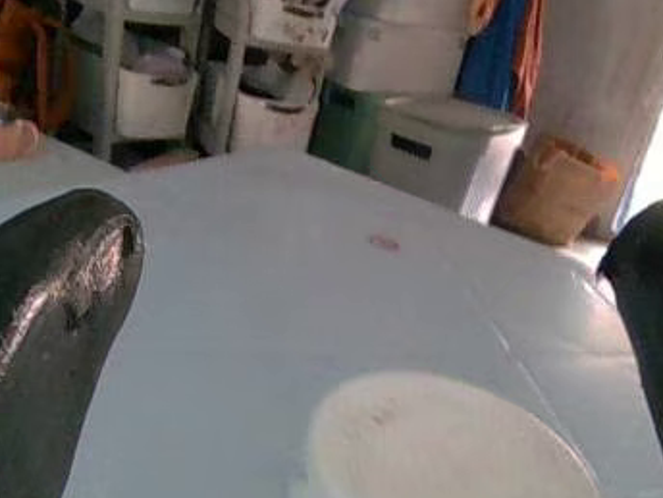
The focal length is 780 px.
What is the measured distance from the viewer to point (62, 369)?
0.076 metres

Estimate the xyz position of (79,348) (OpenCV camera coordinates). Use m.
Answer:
(-0.026, 0.010, 0.080)

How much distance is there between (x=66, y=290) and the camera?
0.251 ft

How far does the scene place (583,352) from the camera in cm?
53.0

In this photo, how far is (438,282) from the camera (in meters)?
0.574

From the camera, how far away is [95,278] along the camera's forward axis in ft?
0.273

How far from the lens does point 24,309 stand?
7.0 cm

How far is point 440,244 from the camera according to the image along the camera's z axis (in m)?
0.650

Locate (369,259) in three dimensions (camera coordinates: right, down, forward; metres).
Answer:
(0.027, 0.007, 0.576)

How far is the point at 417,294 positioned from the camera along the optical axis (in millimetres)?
546

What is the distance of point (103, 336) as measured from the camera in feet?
0.294

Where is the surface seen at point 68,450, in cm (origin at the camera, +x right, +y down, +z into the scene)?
(-2.8, 2.1, 8.3)
